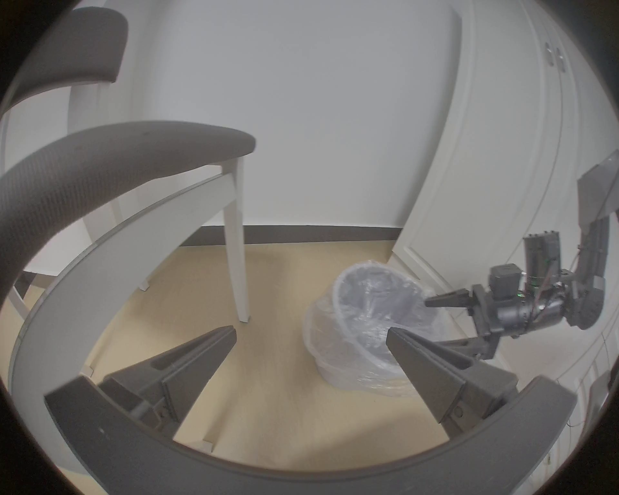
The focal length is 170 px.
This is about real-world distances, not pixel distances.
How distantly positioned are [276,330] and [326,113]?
28.44 inches

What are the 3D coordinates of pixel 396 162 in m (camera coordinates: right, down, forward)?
(0.412, -0.404, 0.686)

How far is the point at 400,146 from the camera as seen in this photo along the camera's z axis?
0.637 metres

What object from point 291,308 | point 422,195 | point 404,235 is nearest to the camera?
point 291,308

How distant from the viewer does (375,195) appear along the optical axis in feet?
2.522

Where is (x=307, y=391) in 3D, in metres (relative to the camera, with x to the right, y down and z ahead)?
(-0.006, 0.333, 0.312)

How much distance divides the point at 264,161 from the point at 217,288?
460mm

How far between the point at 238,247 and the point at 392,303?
1.189 feet

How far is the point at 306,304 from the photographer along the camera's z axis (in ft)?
1.715

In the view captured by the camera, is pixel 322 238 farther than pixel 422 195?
Yes

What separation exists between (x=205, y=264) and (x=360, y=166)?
2.420ft

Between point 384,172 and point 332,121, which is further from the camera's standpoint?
point 384,172

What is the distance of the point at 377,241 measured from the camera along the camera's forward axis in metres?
0.957

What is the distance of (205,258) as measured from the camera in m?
0.585

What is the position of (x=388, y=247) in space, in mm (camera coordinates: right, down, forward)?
(464, -2, 931)

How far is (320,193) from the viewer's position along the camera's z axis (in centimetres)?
67.7

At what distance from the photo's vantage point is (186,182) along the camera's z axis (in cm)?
48.2

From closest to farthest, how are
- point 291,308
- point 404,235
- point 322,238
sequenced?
1. point 291,308
2. point 404,235
3. point 322,238

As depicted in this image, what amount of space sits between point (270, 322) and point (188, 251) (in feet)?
1.495

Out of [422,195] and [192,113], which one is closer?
[192,113]

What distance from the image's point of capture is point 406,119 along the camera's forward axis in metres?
0.561

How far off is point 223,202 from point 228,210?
0.169 feet

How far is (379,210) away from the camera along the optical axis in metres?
0.833
